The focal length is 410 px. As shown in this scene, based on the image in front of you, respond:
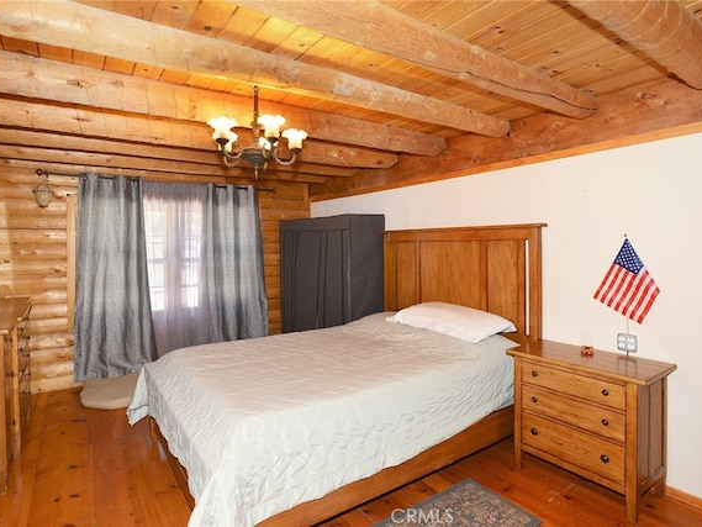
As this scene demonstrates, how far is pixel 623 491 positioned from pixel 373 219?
2.98 metres

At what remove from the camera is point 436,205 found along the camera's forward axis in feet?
12.6

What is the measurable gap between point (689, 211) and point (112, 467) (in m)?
3.84

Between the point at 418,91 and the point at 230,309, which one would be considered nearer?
the point at 418,91

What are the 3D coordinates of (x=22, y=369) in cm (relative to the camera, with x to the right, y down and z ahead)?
(-247, 80, 305)

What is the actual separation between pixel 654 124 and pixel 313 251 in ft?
10.6

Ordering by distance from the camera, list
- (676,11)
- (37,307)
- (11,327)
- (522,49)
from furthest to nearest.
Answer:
(37,307)
(11,327)
(522,49)
(676,11)

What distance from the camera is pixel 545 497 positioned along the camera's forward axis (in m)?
2.37

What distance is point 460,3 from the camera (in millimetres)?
1636

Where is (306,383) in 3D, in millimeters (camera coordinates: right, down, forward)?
(-249, 669, 2292)

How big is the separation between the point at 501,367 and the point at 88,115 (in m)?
3.23

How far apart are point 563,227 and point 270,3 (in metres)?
2.40

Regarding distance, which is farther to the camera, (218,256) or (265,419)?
(218,256)

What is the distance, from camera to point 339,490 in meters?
2.06

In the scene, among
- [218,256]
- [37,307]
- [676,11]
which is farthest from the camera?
[218,256]

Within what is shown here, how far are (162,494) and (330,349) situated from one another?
1340mm

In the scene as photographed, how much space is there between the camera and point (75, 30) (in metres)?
1.60

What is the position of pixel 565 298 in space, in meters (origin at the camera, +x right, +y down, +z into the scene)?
(1.49, 0.24, 2.90)

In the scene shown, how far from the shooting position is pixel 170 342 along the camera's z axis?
4628 millimetres

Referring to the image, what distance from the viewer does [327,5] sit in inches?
56.9

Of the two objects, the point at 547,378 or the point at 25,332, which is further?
the point at 25,332

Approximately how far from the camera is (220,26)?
1800 mm

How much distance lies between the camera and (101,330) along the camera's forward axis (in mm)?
4234
